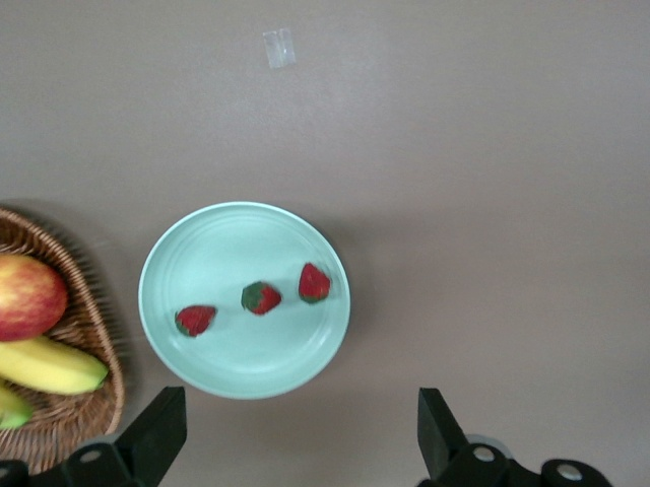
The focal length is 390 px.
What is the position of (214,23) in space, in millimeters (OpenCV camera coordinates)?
(-98, -195, 339)

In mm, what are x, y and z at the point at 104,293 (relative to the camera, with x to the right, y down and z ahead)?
(-222, 45, 388)

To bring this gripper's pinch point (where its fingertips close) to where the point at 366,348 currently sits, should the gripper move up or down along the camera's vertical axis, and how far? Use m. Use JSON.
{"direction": "down", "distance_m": 0.045}

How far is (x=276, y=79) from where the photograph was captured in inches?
13.85

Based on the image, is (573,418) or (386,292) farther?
(573,418)

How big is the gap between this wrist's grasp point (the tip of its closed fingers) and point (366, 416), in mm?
304

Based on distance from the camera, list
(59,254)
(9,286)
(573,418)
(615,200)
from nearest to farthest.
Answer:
(9,286) → (59,254) → (615,200) → (573,418)

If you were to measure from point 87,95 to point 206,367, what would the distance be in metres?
0.277

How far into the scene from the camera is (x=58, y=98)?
0.345m

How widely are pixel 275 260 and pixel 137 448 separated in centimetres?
27.6

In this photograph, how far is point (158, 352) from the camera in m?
0.375

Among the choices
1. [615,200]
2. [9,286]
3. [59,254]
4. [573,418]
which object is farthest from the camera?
[573,418]

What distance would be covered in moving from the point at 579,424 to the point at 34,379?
0.573m

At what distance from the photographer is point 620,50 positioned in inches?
14.27

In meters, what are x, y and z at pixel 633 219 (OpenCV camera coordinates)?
(0.314, -0.029, 0.401)

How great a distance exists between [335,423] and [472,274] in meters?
0.222

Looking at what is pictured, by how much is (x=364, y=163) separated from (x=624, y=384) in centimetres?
39.1

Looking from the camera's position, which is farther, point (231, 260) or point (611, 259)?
point (611, 259)

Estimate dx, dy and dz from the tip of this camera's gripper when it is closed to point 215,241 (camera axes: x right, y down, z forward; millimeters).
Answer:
(-97, -68, 213)

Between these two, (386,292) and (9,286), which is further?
(386,292)

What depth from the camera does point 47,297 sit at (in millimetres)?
331

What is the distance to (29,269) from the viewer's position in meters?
0.325

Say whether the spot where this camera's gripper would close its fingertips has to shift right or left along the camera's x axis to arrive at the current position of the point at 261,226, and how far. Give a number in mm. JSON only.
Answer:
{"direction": "left", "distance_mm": 53}

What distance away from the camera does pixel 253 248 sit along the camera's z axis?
0.382m

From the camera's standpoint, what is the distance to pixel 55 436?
0.404 metres

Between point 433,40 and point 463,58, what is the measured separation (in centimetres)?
3.3

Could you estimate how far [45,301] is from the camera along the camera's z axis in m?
0.329
